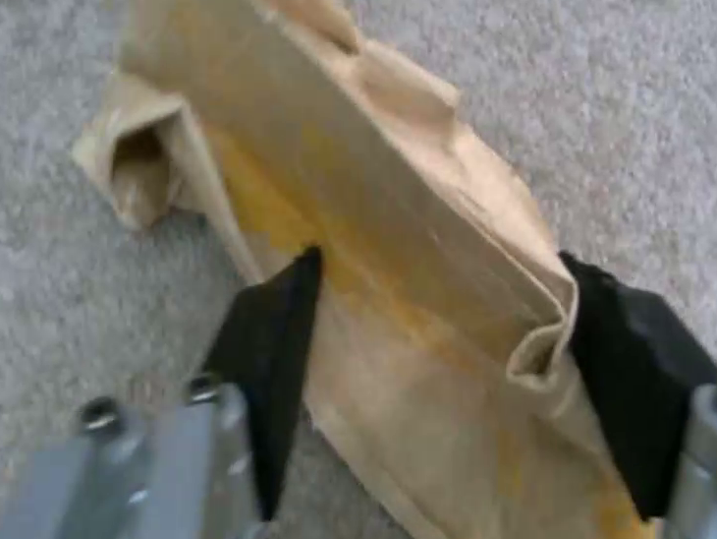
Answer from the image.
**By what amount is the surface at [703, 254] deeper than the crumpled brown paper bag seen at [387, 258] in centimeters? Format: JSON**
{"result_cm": 3.6}

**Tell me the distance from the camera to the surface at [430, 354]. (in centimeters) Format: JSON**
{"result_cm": 12.6}

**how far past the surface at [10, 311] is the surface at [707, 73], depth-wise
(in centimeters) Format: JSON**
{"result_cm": 6.3}

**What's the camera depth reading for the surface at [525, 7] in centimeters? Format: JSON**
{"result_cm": 18.5}

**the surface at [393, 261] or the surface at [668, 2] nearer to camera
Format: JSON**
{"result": "surface at [393, 261]"}

